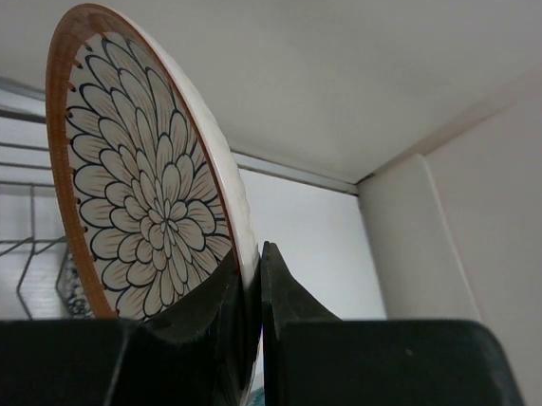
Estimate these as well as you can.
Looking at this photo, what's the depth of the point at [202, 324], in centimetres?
7.1 cm.
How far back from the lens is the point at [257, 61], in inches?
18.4 in.
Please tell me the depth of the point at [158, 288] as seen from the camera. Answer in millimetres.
208 mm.
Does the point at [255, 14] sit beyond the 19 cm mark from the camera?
Yes.
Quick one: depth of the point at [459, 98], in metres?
0.628 m.
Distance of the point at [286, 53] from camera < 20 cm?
No.
